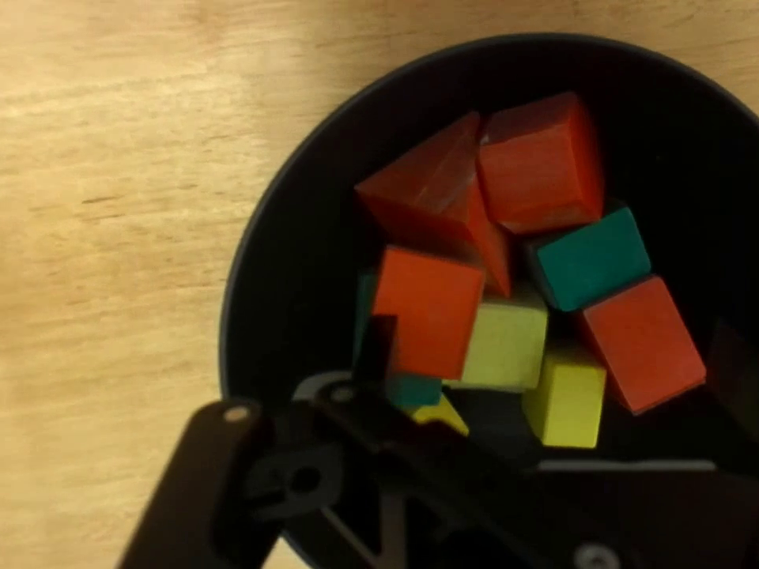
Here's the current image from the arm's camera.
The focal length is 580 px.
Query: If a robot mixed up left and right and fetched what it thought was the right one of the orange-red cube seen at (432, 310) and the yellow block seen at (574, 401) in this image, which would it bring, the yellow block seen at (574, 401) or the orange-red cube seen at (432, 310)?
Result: The orange-red cube.
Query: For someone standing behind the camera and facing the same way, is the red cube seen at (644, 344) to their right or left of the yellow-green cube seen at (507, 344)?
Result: Right.
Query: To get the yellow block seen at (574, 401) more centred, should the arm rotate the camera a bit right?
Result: Yes.
